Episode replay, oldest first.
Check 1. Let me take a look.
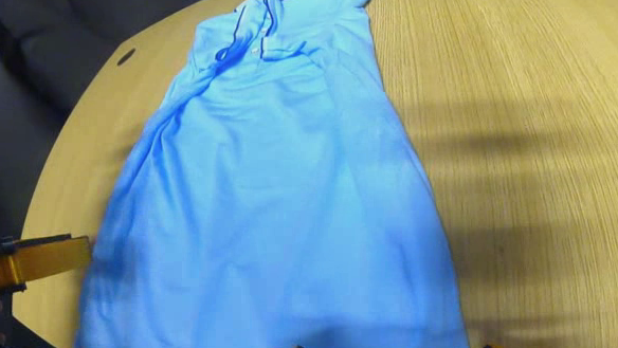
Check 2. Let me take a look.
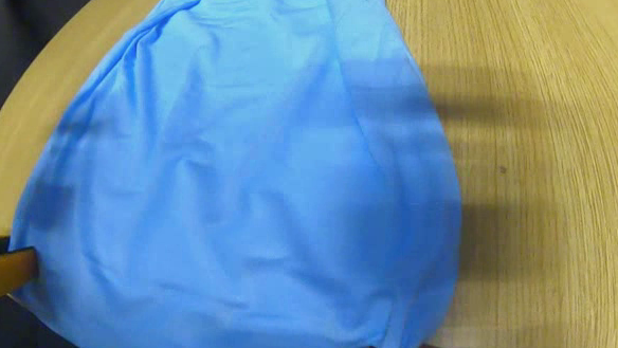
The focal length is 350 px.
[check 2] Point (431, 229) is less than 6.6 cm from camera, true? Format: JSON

{"estimate": false}

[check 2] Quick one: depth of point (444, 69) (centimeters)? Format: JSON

{"estimate_cm": 17.6}

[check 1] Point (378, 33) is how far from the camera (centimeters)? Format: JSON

{"estimate_cm": 29.9}

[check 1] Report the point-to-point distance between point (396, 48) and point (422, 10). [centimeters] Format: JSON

{"estimate_cm": 8.3}

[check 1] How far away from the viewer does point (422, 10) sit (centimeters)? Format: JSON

{"estimate_cm": 30.2}

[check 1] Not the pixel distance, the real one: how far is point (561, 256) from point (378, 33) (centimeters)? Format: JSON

{"estimate_cm": 27.0}

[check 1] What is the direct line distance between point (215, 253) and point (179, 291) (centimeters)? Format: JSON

{"estimate_cm": 4.3}

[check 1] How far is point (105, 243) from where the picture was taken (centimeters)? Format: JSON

{"estimate_cm": 27.2}

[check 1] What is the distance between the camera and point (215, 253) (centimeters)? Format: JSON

{"estimate_cm": 21.9}

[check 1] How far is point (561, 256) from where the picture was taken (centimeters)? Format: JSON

{"estimate_cm": 13.4}

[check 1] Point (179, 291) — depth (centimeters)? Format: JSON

{"estimate_cm": 21.5}

